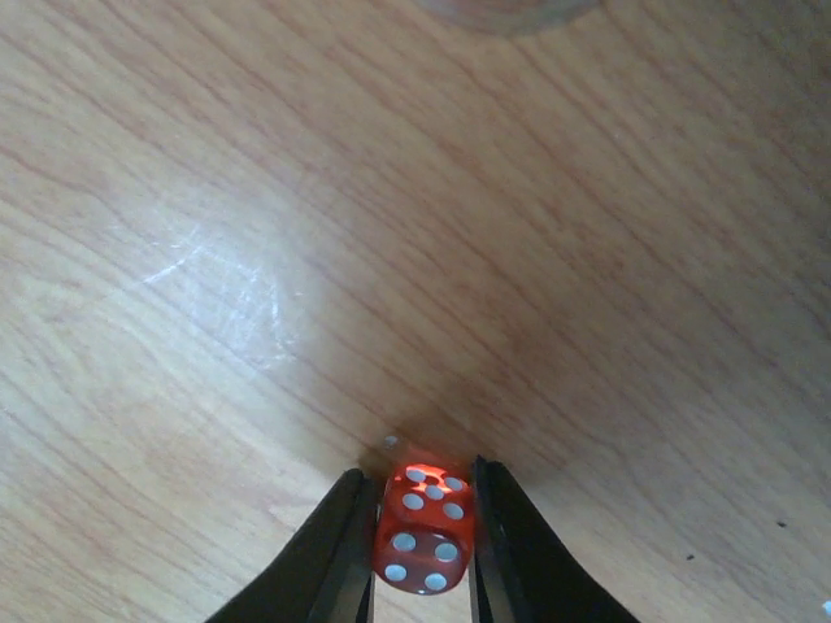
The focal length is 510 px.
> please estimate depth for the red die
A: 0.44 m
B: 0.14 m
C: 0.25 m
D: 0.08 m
D: 0.08 m
